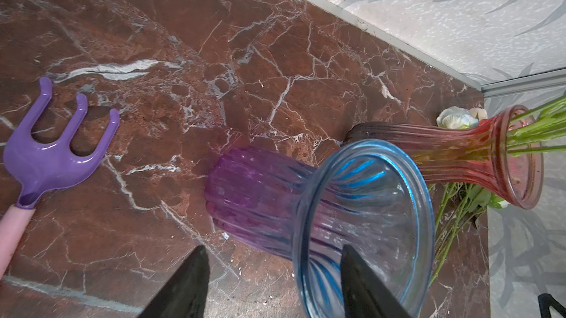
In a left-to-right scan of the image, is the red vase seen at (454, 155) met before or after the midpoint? after
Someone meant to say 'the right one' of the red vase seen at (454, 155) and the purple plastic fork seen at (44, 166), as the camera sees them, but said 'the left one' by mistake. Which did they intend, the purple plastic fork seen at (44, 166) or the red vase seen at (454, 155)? the red vase
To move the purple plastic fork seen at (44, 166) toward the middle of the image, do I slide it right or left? right
